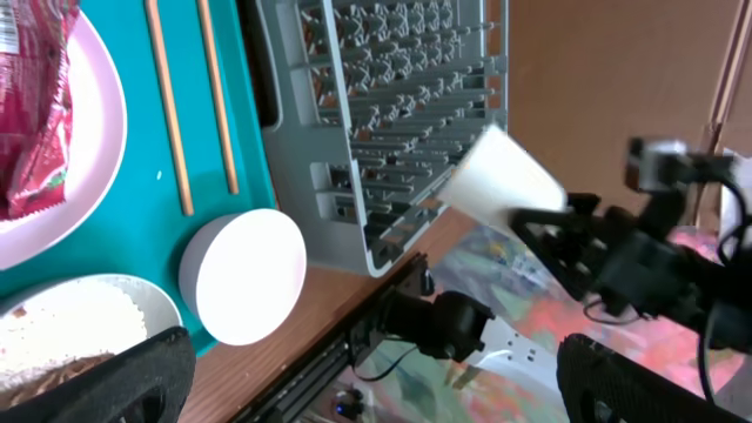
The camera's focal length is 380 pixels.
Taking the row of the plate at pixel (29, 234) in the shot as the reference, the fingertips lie below it.
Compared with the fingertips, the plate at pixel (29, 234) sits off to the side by 0.208 metres to the left.
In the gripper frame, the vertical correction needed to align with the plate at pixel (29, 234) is 0.039 metres down.
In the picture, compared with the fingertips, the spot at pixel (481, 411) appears lower.
